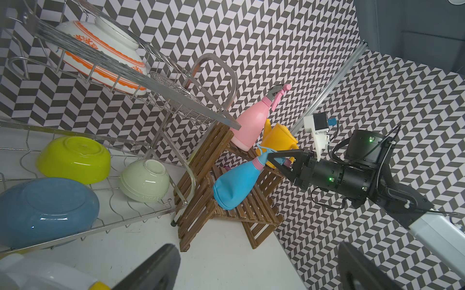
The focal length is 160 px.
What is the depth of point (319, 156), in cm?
33.2
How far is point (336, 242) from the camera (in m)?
0.688
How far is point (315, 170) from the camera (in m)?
0.323
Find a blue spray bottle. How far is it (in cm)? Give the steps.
Position in the image: (236, 185)
Edge pixels: (217, 202), (271, 148)
Size in the image = sqrt((271 - 217)**2 + (202 - 148)**2) = 76 px
Real size ~ 17.8 cm
Depth = focal length * real size / size in the image = 160 * 17.8 / 76 = 37.5 cm
